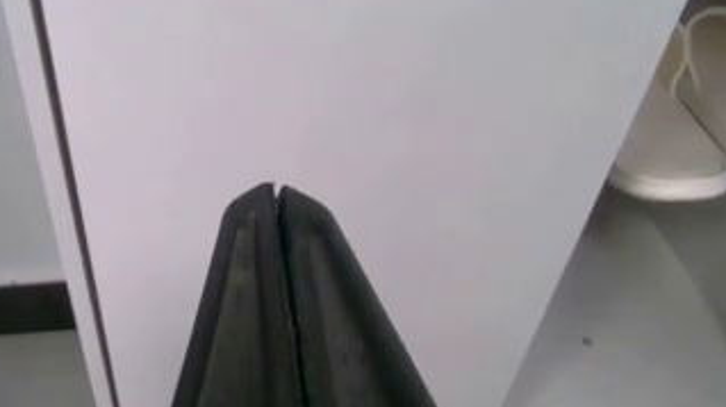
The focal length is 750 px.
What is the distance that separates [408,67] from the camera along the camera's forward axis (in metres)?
0.336

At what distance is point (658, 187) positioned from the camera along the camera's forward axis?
1.620ft

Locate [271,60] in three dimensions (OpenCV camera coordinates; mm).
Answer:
(-39, -59, 314)

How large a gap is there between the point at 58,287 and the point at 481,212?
57.7 cm

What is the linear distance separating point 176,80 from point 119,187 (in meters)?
0.062

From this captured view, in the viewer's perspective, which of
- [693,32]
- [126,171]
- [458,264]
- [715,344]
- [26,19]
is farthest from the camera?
[715,344]

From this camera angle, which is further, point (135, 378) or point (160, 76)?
point (135, 378)

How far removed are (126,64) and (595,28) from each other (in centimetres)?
19.9

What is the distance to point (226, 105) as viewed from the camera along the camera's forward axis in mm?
323

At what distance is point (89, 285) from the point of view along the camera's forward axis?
37.2 centimetres

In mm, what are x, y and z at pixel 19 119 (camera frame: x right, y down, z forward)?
(-321, -80, 665)

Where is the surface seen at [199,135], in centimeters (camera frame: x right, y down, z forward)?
(-7.3, -3.0, 32.9)

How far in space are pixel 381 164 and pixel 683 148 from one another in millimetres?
247

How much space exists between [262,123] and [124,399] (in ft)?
0.728

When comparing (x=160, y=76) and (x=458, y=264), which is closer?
(x=160, y=76)

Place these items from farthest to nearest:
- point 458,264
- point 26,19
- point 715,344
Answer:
point 715,344
point 458,264
point 26,19

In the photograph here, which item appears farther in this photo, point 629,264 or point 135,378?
point 629,264

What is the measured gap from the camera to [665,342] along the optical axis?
2.449ft

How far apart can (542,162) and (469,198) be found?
0.126 ft

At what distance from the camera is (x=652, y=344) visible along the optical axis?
0.742 meters

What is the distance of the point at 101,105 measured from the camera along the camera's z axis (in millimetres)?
304

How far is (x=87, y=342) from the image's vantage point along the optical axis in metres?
0.398

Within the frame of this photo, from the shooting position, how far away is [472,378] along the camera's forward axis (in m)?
0.528
